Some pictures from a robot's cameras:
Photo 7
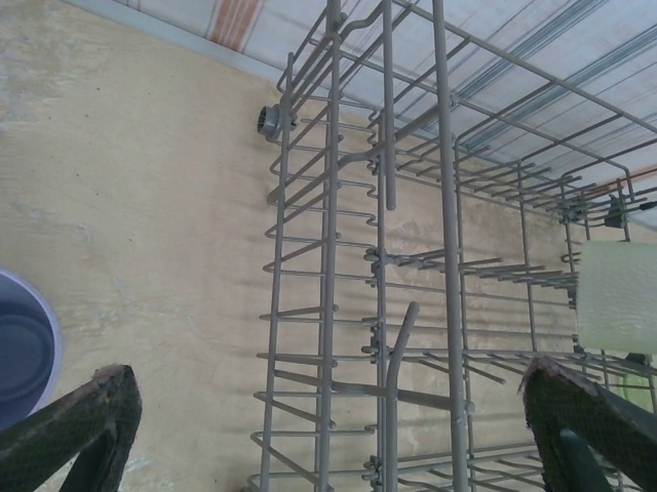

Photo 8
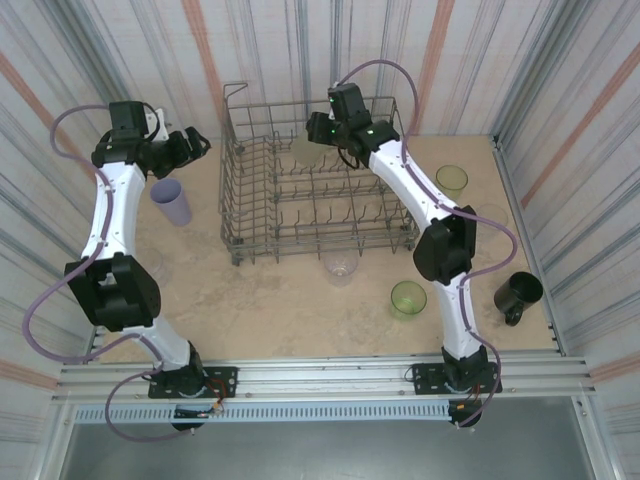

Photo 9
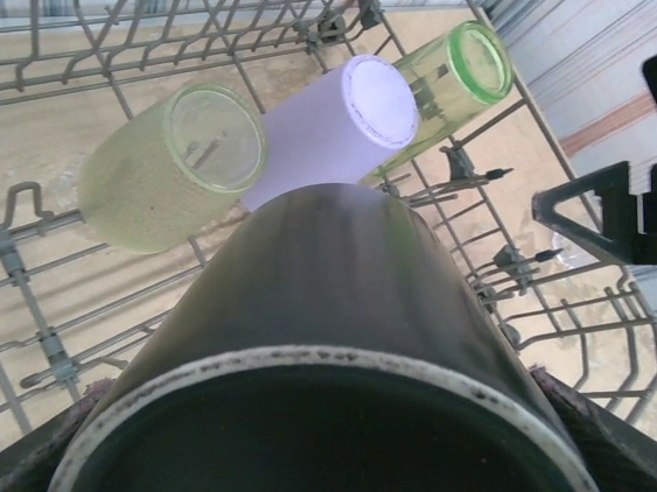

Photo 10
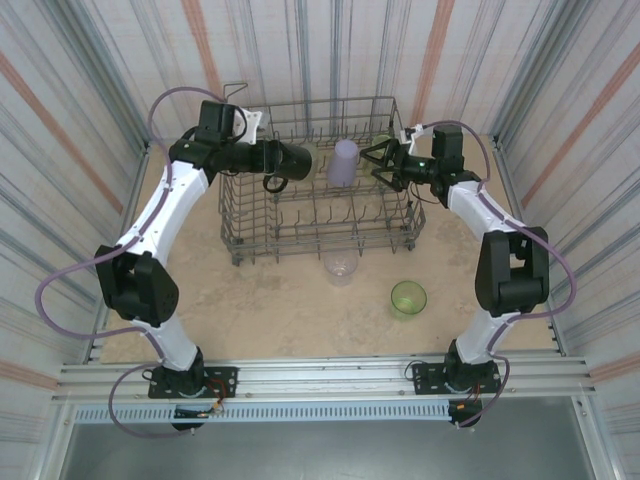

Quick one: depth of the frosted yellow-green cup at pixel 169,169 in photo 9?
21.2 centimetres

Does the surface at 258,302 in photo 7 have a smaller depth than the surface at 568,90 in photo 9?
Yes

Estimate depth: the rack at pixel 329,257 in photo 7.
21.6 centimetres

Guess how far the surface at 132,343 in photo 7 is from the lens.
30.5 centimetres

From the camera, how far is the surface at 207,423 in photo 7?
31.6 centimetres

